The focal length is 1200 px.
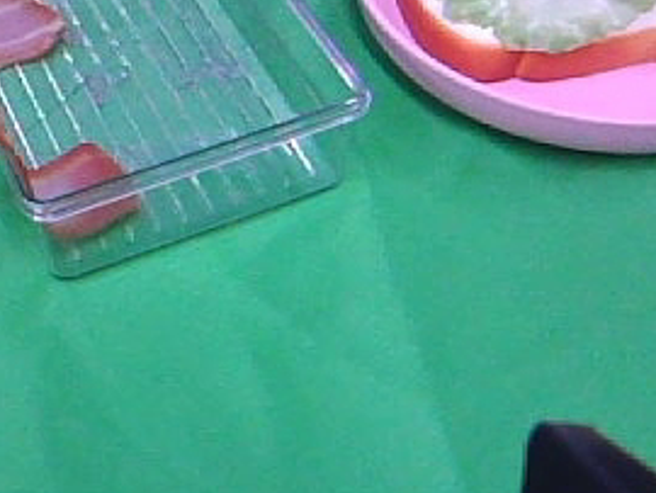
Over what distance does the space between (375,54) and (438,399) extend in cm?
17.1

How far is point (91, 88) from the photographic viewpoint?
19.67 inches

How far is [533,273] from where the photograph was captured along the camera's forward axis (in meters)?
0.452

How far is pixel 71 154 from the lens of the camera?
1.547 feet

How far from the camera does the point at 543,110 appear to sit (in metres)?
0.467

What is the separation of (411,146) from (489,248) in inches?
2.23

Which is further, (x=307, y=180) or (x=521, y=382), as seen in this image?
(x=307, y=180)

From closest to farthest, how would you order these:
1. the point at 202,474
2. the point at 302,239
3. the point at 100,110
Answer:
the point at 202,474 < the point at 302,239 < the point at 100,110

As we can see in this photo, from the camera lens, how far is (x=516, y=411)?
0.415m

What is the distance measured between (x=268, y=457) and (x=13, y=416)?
3.44 inches

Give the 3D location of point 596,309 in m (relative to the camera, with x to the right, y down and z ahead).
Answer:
(0.094, 0.022, 0.444)

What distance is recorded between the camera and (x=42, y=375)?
0.411m

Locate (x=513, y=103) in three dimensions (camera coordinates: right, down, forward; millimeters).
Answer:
(70, -55, 470)

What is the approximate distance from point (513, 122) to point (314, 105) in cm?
7.7

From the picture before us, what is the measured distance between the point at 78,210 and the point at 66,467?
0.282ft

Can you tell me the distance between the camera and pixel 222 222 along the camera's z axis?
0.455m

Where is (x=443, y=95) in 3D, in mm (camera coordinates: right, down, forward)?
(46, -61, 490)

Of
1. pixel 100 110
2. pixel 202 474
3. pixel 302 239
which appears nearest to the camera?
pixel 202 474

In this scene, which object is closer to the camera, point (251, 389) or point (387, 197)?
point (251, 389)

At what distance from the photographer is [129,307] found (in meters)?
0.431

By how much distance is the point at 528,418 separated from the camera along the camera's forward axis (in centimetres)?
41.4

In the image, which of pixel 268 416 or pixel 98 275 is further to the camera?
pixel 98 275

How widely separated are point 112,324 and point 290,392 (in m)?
0.069
